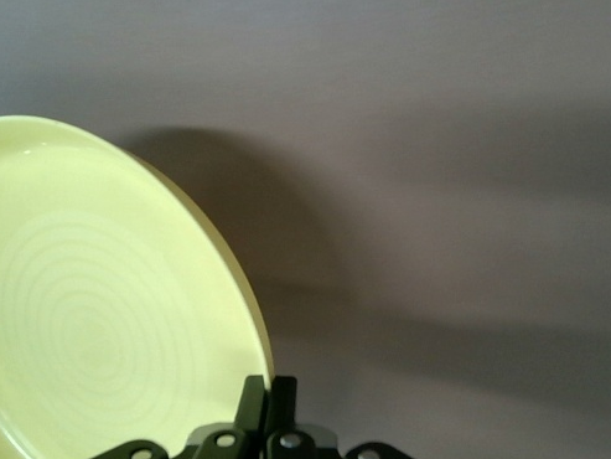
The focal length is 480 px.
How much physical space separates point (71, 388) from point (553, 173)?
0.715 feet

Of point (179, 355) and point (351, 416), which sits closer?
point (179, 355)

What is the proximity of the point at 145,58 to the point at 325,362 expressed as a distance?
0.527ft

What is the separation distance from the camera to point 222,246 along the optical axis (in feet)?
0.517

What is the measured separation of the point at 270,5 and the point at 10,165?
120 millimetres

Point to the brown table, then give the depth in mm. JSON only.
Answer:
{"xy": [502, 181], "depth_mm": 178}

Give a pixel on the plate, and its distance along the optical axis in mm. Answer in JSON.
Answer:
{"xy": [81, 305], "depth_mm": 199}

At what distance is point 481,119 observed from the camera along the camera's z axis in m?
0.173

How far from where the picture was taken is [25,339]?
214mm

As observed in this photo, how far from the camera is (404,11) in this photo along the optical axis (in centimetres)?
16.9

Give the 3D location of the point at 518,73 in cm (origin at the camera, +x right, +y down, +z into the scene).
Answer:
(7.3, -5.3, 16.4)

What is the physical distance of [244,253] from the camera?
0.224 meters

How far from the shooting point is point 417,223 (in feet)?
0.635

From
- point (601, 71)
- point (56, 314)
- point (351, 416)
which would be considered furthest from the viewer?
point (351, 416)

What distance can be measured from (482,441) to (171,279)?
158 millimetres

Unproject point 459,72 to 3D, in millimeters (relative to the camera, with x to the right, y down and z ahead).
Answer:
(55, -56, 170)

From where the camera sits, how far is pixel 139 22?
0.202m

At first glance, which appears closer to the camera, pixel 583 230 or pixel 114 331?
pixel 583 230

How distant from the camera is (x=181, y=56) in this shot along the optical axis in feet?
0.660
